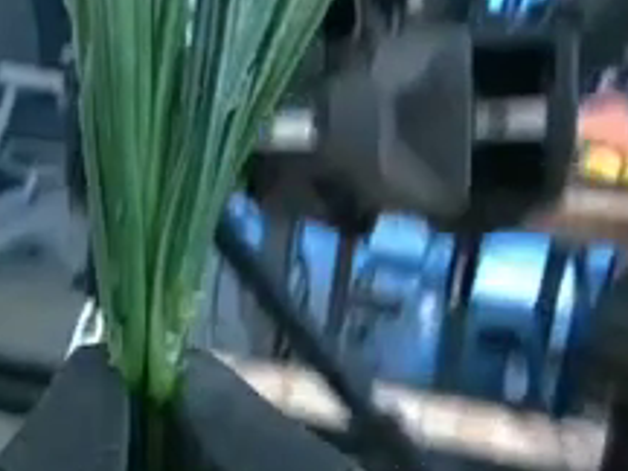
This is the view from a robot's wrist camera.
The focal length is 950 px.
Who's closer to the camera, point (123, 27) or point (10, 347)?
point (123, 27)
What distance separates point (123, 263) from point (7, 271), in metres? Number only.
3.256
Of point (7, 271) and point (309, 466), is the latter farther from the camera?
no
Quick sanity check: point (271, 414) more than 0.04 m out from the camera?
yes
In this picture, how far from the camera is point (123, 263), in metres? Number only.
0.097
Where along the depth axis is point (62, 423), counting from the camera, in metres? Number only.
0.080
